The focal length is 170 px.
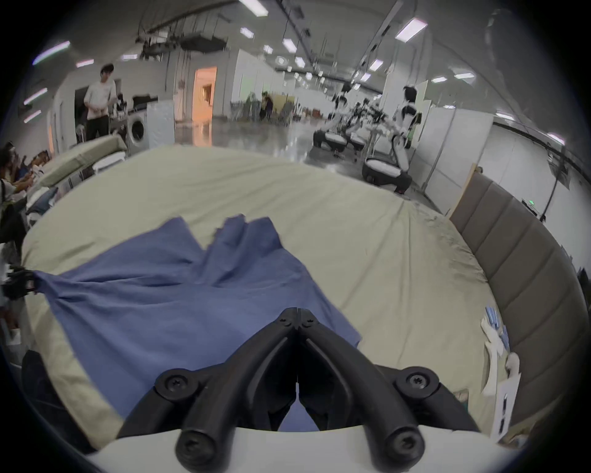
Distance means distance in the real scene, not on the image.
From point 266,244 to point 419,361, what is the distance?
373 millimetres

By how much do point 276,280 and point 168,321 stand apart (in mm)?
190

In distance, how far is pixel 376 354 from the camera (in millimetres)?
220

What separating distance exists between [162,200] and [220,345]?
445 millimetres

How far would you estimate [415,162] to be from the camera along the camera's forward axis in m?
3.013

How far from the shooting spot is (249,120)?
19.640 feet

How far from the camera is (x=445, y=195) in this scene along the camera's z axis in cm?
198.7

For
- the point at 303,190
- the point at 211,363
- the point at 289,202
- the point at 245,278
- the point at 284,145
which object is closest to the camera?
the point at 211,363

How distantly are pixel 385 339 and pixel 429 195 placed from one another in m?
3.260

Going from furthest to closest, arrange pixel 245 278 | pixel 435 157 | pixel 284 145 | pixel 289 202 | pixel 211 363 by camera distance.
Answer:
1. pixel 284 145
2. pixel 435 157
3. pixel 289 202
4. pixel 245 278
5. pixel 211 363

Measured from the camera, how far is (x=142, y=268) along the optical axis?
0.787ft

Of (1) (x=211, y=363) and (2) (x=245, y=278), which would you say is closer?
(1) (x=211, y=363)

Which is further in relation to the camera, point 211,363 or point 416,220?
point 416,220

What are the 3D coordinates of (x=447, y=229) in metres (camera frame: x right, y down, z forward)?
(0.749, -0.034, 0.652)

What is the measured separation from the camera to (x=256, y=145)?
2.923 metres

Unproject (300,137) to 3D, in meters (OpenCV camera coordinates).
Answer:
(0.144, -2.678, 4.269)

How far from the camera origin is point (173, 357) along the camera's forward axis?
15.7cm

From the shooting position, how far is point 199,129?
3858 millimetres

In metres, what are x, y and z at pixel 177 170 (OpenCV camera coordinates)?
(-0.490, -0.276, 0.586)

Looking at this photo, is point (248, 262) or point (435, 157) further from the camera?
point (435, 157)

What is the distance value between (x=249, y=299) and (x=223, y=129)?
17.495 ft

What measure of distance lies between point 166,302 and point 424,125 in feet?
15.237

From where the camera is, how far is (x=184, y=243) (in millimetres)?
308
